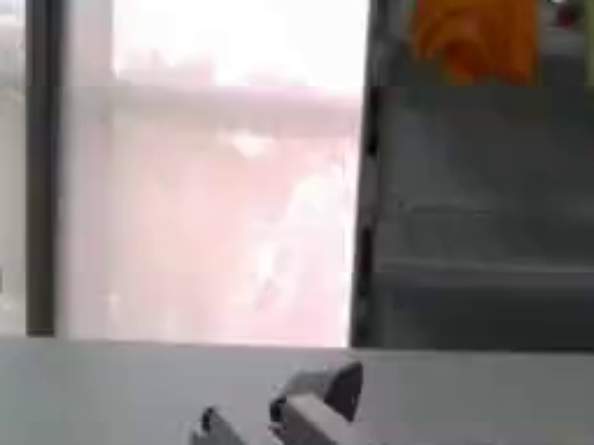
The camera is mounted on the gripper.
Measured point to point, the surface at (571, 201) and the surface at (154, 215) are 0.9 meters apart.
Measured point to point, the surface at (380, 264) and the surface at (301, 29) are 0.7 meters apart.
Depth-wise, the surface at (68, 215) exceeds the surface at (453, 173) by 0.4 meters.
